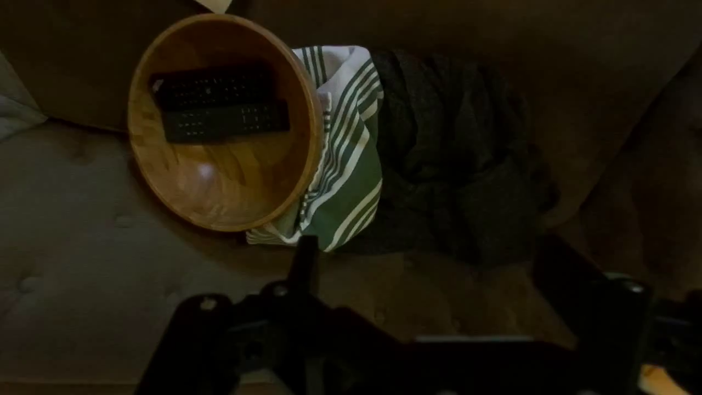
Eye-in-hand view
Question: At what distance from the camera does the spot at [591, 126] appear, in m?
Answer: 0.765 metres

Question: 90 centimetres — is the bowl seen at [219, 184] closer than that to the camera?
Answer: Yes

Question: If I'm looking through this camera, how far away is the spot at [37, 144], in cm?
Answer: 55.5 centimetres

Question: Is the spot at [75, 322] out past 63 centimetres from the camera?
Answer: No

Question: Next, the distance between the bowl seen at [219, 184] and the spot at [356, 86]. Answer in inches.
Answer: 10.1 inches

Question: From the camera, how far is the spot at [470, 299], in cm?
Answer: 76.3 centimetres

